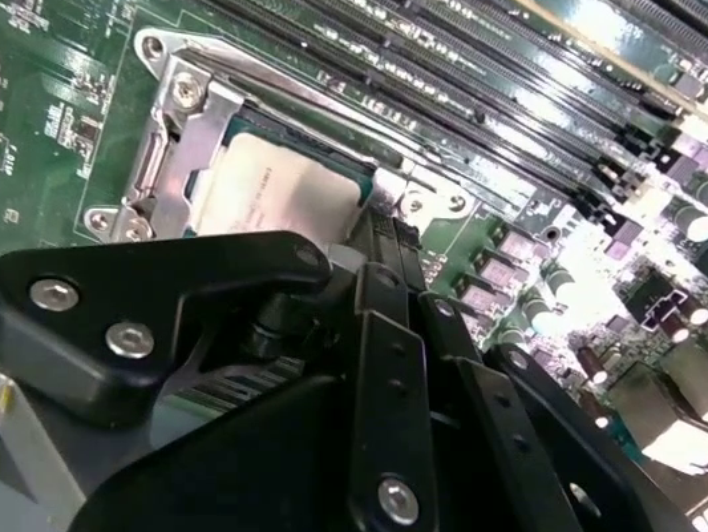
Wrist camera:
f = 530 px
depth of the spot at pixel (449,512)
Close to 2.9 inches.
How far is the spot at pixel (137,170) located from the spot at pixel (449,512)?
4.8 inches
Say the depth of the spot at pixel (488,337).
It's roughly 7.2 inches from the lens.
